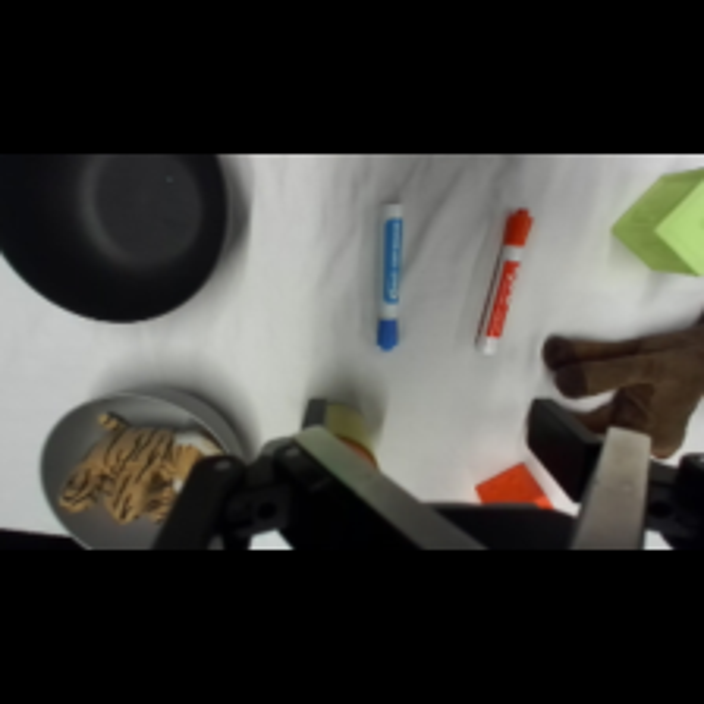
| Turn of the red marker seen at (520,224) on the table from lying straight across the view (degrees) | 80 |
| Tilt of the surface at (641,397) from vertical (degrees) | 14 |
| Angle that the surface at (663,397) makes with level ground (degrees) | 14 |
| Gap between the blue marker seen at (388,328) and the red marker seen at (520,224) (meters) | 0.071 |
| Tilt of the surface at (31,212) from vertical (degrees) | 26 |
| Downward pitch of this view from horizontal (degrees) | 75 |
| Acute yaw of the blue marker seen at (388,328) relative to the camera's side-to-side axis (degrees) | 89 |
